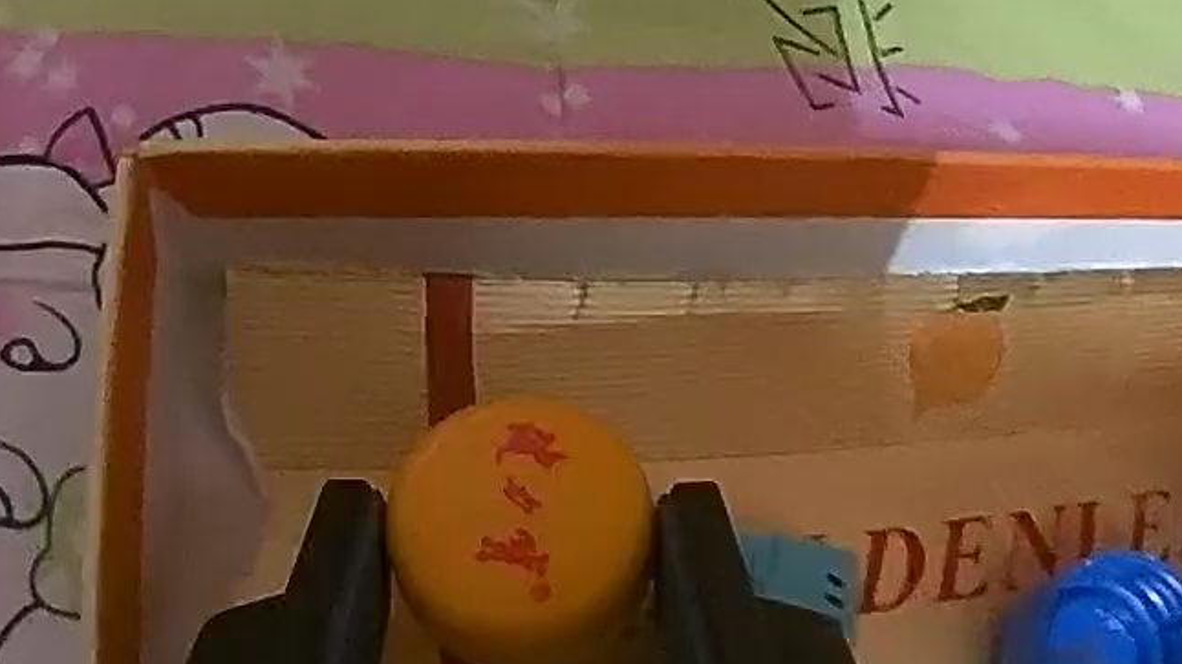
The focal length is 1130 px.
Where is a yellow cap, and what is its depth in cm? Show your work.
Position in the image: (524, 509)
Edge pixels: (489, 403), (551, 650)
Apparent span = sqrt((551 - 489)^2 + (650 - 403)^2) = 255 px
Actual span ≈ 2.8 cm
Depth = focal length * actual span / apparent span = 1130 * 2.8 / 255 = 12.4 cm
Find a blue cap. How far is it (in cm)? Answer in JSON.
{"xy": [1102, 659], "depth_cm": 12.9}
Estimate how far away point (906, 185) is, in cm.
14.2
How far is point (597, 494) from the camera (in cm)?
11.9
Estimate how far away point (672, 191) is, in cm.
13.7
